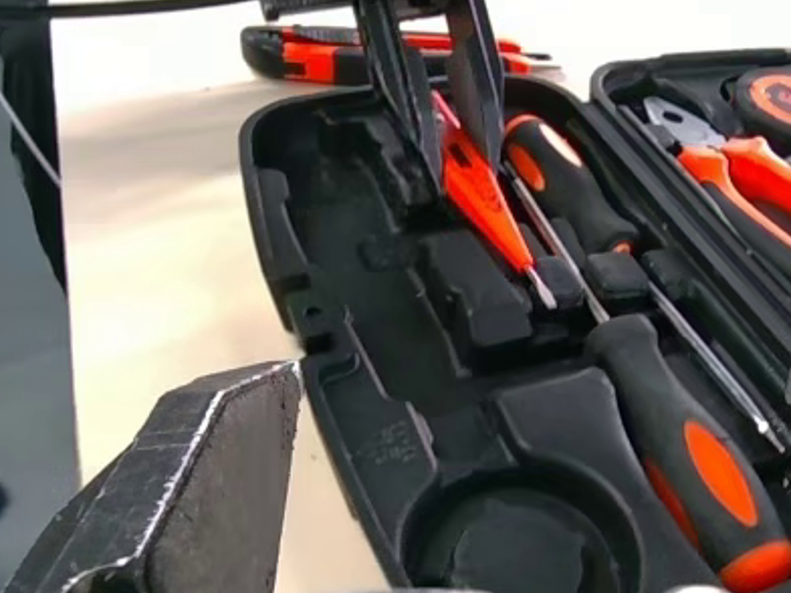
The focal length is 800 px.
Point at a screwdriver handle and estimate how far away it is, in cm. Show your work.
Location: (703, 479)
Edge pixels: (599, 327), (775, 583)
Apparent size = √((775 − 599)² + (583 − 327)²) = 311 px
Actual size ≈ 8.6 cm
Depth = focal length × actual size / apparent size = 800 × 8.6 / 311 = 22.1 cm
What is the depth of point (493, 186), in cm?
28.1
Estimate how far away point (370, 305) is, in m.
0.254
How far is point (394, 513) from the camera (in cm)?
19.2
